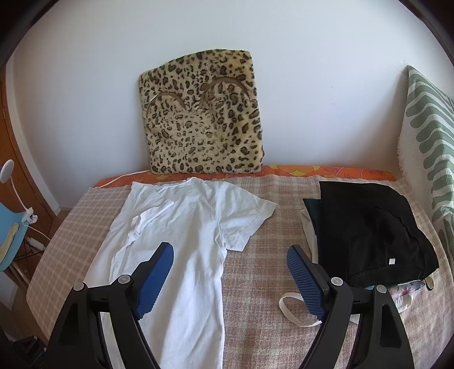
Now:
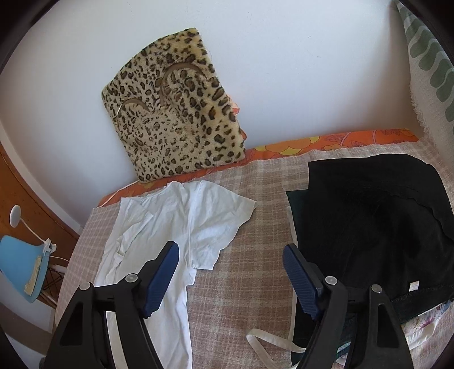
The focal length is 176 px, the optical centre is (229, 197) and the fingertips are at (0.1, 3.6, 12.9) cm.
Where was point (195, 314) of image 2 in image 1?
[225, 289]
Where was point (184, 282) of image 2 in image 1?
[221, 258]
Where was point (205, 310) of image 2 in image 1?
[236, 284]
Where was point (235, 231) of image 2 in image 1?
[260, 223]
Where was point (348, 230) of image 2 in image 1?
[349, 224]
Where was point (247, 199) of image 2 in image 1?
[269, 201]
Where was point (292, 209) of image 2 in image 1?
[309, 210]
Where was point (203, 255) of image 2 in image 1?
[234, 238]
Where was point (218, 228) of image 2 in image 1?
[246, 220]
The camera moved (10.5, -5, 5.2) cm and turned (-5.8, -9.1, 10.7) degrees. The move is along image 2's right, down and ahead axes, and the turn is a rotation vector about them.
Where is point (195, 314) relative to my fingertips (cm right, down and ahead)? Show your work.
Match in image 1: (225, 289)
Lens distortion: too large to triangulate
Estimated depth ≈ 19.7 cm
Right of the camera ≈ -4.7 cm
Down from the camera ≈ 16.1 cm
Offset = (right, down, depth) - fingertips = (-4.7, 16.1, 19.7) - (0.1, 3.6, 12.9) = (-4.8, 12.5, 6.8) cm
Between the fingers? no
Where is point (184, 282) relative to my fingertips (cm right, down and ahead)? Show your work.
Match in image 1: (221, 258)
Lens distortion: too large to triangulate
Estimated depth ≈ 21.4 cm
Right of the camera ≈ -6.1 cm
Down from the camera ≈ 11.6 cm
Offset = (right, down, depth) - fingertips = (-6.1, 11.6, 21.4) - (0.1, 3.6, 12.9) = (-6.2, 8.0, 8.5) cm
Between the fingers? no
